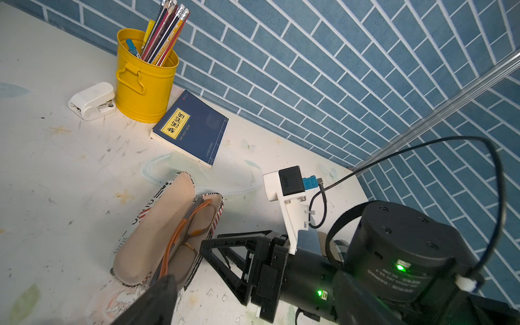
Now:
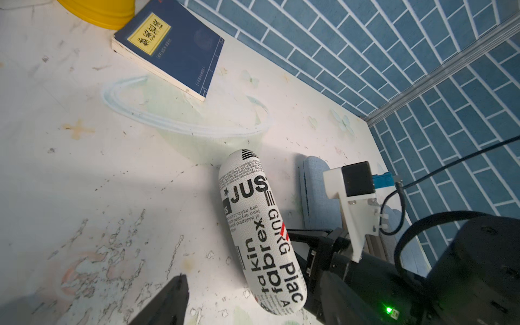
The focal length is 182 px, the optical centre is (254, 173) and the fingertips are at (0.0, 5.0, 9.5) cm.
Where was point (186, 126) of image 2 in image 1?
[197, 189]
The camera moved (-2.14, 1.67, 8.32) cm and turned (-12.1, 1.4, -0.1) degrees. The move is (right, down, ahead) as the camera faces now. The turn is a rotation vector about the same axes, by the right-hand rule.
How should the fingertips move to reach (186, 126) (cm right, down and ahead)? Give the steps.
Same point in image 1: (197, 189)
Lens distortion: small, but non-square pixels can throw off triangulation
Depth by eye ≈ 25.6 cm
Right of the camera ≈ -9.5 cm
Down from the camera ≈ -6.2 cm
From the fingertips = (right, down, depth) - fingertips = (-9.5, -6.2, 25.6) - (0.0, 5.0, 9.5) = (-9.5, -11.2, 16.1) cm
Between the fingers? no
